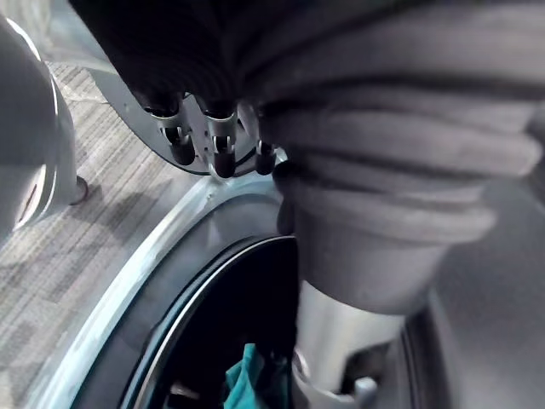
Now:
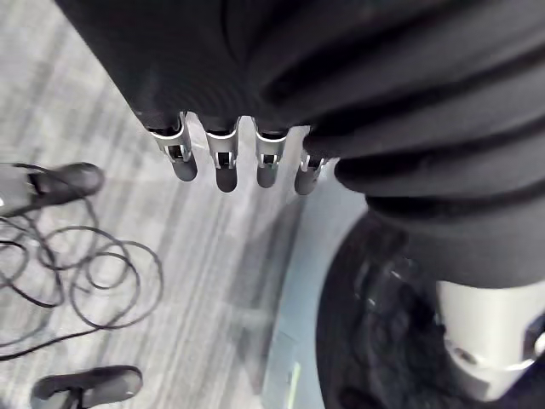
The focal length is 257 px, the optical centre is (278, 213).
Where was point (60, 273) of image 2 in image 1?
out of view
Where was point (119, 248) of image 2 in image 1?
out of view
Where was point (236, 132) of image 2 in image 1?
moved
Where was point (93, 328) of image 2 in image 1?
out of view
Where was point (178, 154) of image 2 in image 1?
on the gripper
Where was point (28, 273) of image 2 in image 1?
out of view
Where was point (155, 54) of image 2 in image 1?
on the gripper
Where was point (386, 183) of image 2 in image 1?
on the gripper
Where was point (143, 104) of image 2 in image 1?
on the gripper
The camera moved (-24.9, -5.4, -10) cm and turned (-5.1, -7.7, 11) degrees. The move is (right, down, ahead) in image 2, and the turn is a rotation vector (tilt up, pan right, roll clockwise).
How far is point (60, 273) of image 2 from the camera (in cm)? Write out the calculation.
In image 1: out of view, so can't triangulate
Depth by eye ≈ 48.9 cm
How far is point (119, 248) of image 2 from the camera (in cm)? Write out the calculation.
In image 1: out of view, so can't triangulate
Depth by eye ≈ 53.3 cm
